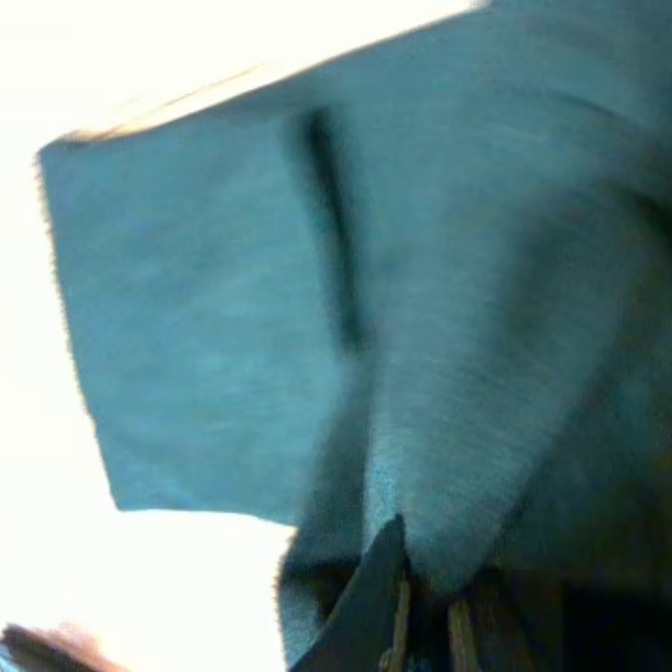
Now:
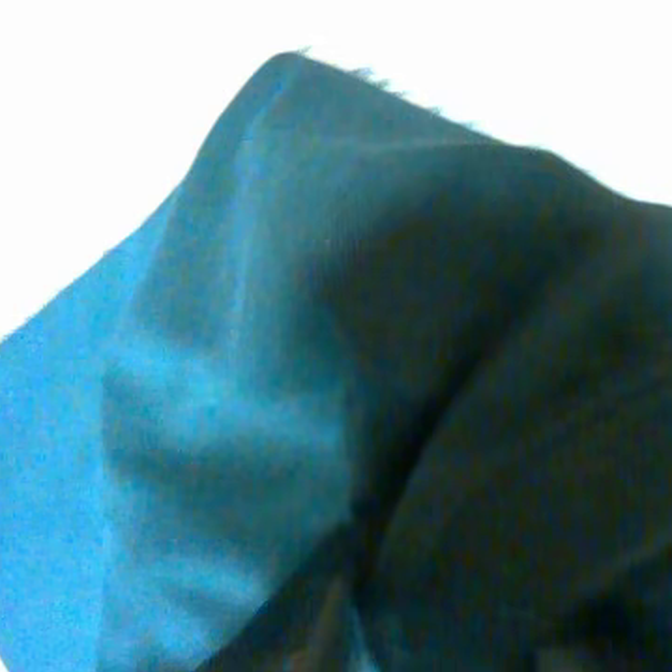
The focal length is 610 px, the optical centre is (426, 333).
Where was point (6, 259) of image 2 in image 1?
out of view
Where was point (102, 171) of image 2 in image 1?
[21, 115]
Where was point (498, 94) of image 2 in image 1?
[168, 54]
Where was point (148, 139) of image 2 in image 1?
[36, 94]
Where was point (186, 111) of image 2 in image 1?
[47, 76]
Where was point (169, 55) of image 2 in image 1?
[34, 43]
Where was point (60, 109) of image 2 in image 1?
out of view
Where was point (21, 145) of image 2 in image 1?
out of view
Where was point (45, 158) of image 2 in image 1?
out of view
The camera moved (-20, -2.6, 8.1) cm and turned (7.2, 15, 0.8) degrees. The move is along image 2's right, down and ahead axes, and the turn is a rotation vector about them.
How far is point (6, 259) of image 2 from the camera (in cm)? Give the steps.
Match in image 1: out of view, so can't triangulate
Depth ≈ 20.7 cm
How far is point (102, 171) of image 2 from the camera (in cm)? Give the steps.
Match in image 1: (21, 115)
Lens distortion: small
Without the rotation = (21, 115) rotated by (-7.2, -15, -0.8) degrees = (-242, 164)
Disparity in x = -242 − 102 = -344 px
Pixels from centre = -242 − 426 = -668 px
Depth = (focal length × move right − pixels from centre × move ahead) / disparity = (610 × (-20) − (-668) × 8.1) / (-344) = (-12200 − (-5410.8)) / (-344) = -6789.2 / (-344) = 19.7 cm
